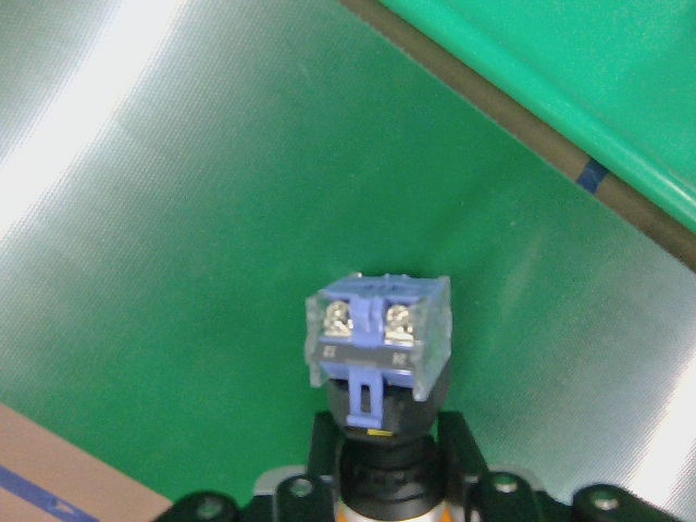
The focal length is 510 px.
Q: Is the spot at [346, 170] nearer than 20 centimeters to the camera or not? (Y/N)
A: Y
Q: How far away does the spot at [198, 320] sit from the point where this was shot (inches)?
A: approx. 6 inches
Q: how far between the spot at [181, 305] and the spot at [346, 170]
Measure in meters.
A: approx. 0.06 meters
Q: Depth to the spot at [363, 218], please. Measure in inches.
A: approx. 6 inches
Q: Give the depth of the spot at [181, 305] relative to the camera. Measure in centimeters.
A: approx. 15 centimeters
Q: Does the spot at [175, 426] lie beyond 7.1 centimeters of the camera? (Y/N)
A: Y
